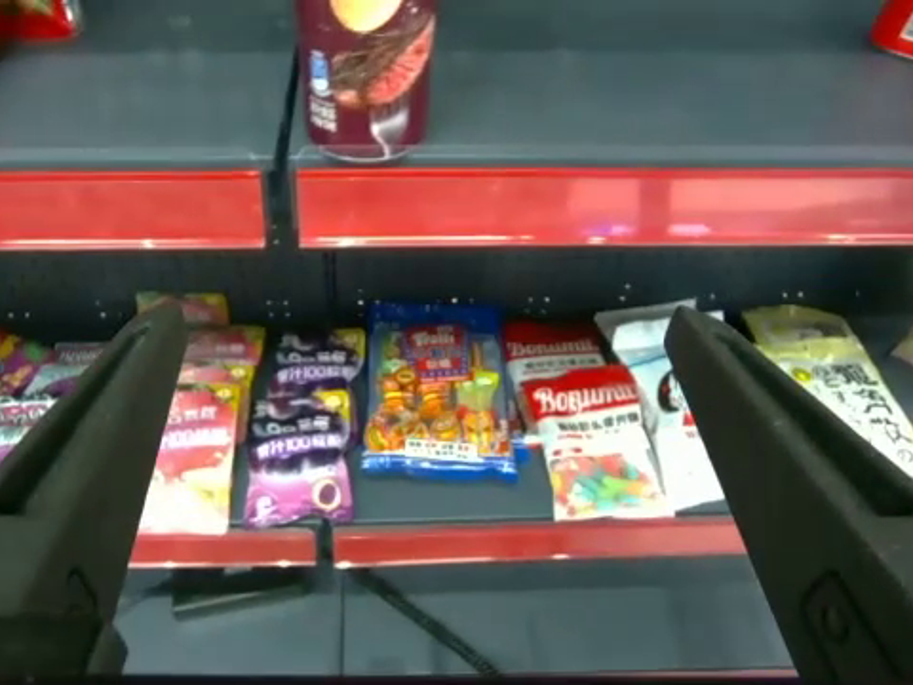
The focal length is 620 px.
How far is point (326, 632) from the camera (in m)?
0.920
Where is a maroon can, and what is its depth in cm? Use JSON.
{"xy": [366, 37], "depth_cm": 27.5}
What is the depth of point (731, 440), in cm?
10.5
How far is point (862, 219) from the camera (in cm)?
33.8
